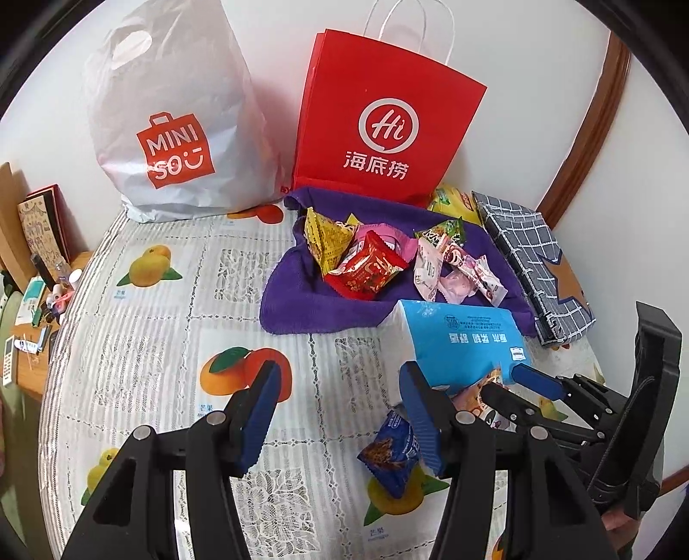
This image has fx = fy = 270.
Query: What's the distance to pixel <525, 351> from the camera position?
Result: 23.5 cm
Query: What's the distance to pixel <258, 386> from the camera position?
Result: 9.5 cm
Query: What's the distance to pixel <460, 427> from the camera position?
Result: 6.8 cm
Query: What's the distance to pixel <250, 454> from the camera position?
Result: 7.0 cm
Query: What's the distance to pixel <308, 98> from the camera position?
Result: 25.8 cm
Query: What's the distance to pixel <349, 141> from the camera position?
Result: 31.5 cm
